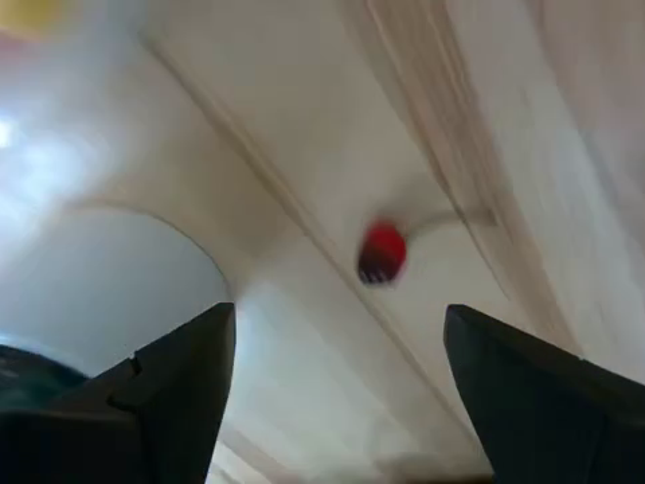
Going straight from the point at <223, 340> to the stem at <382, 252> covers 10.4cm.
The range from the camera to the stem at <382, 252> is 18.3cm.
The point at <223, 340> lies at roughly 9.2cm from the camera.
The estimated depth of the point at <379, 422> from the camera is 26.7cm.
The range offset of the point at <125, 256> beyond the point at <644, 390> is 11.8cm.
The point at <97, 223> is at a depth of 19.9cm.
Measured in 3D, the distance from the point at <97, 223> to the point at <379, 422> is 19.6cm.
